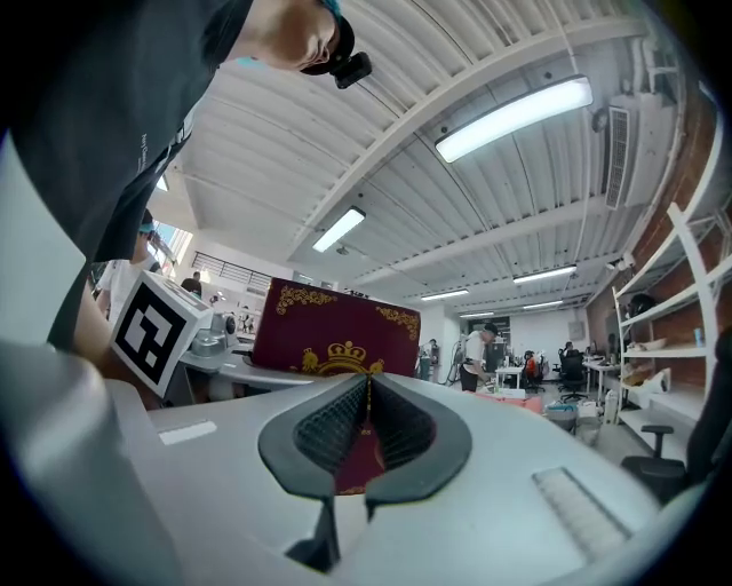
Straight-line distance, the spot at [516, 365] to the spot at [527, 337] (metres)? 1.59 metres
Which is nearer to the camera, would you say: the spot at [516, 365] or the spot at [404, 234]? the spot at [404, 234]
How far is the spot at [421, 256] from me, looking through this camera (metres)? 3.07 metres
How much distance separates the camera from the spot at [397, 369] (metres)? 0.17 metres
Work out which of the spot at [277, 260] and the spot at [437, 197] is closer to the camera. the spot at [437, 197]
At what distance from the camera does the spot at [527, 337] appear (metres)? 4.51 metres
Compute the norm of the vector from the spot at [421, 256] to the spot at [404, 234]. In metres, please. 0.67 metres
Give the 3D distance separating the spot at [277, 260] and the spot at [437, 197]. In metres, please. 3.40 metres
